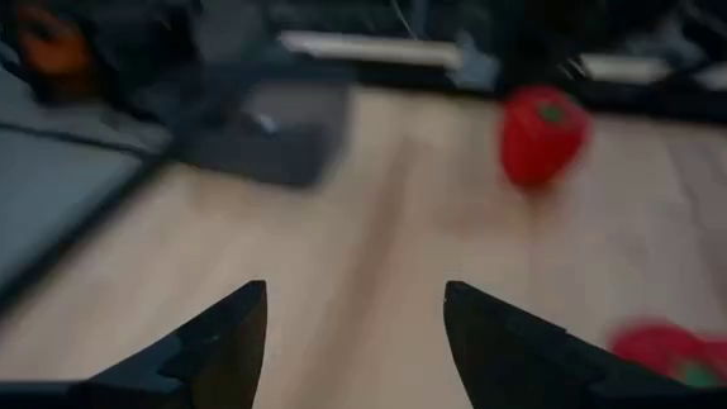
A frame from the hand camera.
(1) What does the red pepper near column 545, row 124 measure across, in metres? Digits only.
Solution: 0.078
